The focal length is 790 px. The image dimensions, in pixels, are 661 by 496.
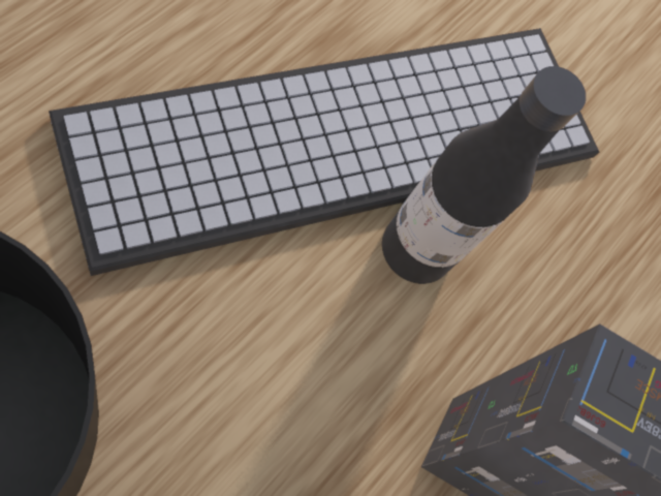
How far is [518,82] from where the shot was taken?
684mm

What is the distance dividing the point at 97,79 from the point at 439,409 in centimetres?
36.3

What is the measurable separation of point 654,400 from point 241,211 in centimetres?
31.4

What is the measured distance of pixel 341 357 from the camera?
0.577m

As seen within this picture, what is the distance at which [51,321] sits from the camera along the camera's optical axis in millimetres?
536

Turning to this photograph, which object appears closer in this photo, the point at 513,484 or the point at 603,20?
the point at 513,484

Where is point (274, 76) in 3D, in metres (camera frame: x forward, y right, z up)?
(0.634, -0.045, 0.137)

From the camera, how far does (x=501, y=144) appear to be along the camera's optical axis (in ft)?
1.475

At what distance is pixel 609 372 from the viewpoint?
38.8cm

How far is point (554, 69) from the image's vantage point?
1.370 ft

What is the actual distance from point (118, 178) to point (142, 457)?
19.7 centimetres

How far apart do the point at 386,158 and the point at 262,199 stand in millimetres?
108

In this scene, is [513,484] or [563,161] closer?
[513,484]

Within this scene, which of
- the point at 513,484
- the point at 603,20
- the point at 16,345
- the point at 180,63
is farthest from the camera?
the point at 603,20

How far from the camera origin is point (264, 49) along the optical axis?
25.91 inches

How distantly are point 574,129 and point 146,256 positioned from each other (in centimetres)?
37.7

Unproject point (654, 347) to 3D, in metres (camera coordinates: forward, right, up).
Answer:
(0.638, 0.262, -0.081)

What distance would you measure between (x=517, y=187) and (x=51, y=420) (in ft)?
1.089

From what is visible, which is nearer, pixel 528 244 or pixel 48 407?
pixel 48 407

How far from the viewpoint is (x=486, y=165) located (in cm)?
46.4

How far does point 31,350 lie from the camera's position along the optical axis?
52.6cm

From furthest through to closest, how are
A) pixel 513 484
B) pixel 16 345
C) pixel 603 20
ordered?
pixel 603 20
pixel 16 345
pixel 513 484

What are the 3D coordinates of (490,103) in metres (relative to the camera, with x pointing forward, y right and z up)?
(0.669, 0.135, 0.122)
